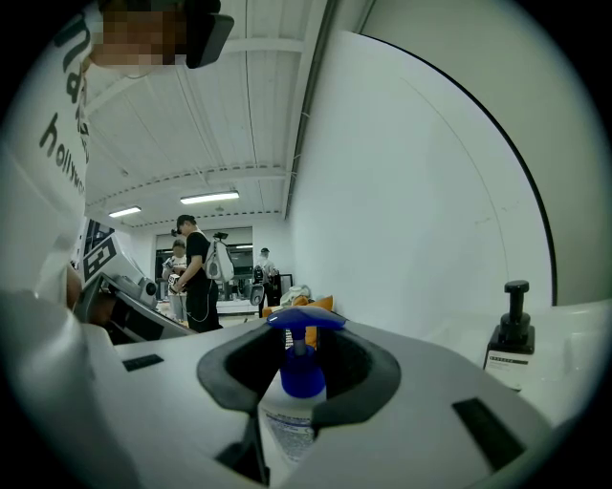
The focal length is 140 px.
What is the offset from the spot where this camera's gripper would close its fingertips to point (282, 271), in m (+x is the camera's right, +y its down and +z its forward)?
(-0.483, 0.559, 3.170)

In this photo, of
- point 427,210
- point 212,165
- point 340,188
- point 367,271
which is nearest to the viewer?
point 427,210

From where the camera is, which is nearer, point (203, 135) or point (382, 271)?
point (382, 271)

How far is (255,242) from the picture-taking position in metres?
3.366

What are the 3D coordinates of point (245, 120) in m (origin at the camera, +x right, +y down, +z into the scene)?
(-0.659, -1.407, 1.258)

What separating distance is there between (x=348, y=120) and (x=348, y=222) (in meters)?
0.574

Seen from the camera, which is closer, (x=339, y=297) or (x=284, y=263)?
(x=339, y=297)

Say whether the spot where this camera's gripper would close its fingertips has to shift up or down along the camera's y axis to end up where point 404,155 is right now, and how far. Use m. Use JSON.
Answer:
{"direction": "up", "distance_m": 0.342}

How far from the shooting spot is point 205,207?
2.744 meters

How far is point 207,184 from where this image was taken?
198.2 centimetres

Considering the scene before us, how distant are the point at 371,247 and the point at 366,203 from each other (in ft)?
0.650

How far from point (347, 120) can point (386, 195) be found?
1.755 ft

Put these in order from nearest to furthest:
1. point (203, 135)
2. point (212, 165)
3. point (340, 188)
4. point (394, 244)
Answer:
point (394, 244) < point (340, 188) < point (203, 135) < point (212, 165)

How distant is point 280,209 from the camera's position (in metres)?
3.355

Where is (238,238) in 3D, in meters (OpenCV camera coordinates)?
(-1.653, -0.178, 3.471)

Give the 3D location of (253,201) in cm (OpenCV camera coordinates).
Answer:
(-104.3, -92.8, 285.6)

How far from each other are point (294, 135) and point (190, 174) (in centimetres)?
173.5

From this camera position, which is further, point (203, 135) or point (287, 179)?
point (287, 179)

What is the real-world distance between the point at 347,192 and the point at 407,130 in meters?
0.442

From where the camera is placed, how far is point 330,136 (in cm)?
87.6

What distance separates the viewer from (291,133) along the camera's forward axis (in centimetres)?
142.2

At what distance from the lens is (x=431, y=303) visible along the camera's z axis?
30.7 centimetres

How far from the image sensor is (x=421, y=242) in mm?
349

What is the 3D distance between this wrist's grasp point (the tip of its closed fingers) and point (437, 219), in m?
0.419

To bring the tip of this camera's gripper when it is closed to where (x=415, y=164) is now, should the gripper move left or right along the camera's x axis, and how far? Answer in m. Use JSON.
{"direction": "right", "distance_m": 0.340}

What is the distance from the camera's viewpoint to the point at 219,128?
4.139 feet

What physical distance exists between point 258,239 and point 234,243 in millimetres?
670
